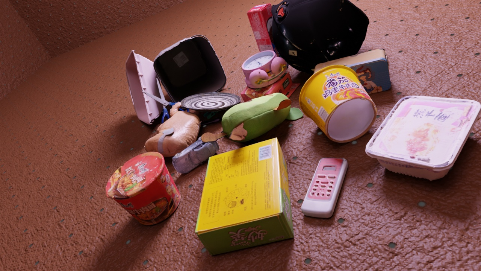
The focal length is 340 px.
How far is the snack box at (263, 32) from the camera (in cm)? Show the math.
Edges: (259, 4), (265, 50)
Real size ≈ 14.0 cm
Size in the image = sqrt((265 - 259)^2 + (50 - 4)^2) = 46 px
Distance = focal length * real size / size in the image = 340 * 14.0 / 46 = 103.5 cm
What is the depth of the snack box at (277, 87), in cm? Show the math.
Edges: (243, 101), (297, 83)
Real size ≈ 16.0 cm
Size in the image = sqrt((297 - 243)^2 + (101 - 83)^2) = 57 px
Distance = focal length * real size / size in the image = 340 * 16.0 / 57 = 95.4 cm
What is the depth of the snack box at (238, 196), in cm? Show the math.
Edges: (246, 146), (246, 248)
Real size ≈ 19.4 cm
Size in the image = 248 - 146 = 102 px
Distance = focal length * real size / size in the image = 340 * 19.4 / 102 = 64.7 cm
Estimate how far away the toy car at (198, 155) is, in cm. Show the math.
Edges: (176, 170), (216, 141)
Real size ≈ 12.2 cm
Size in the image = sqrt((216 - 176)^2 + (170 - 141)^2) = 49 px
Distance = focal length * real size / size in the image = 340 * 12.2 / 49 = 84.7 cm
